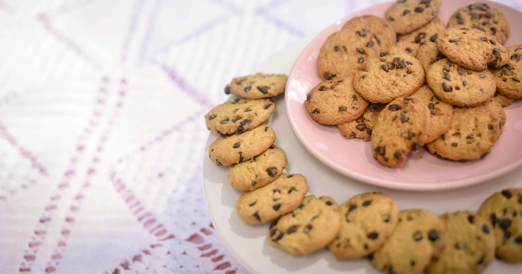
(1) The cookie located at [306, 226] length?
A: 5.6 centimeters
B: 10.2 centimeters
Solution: A
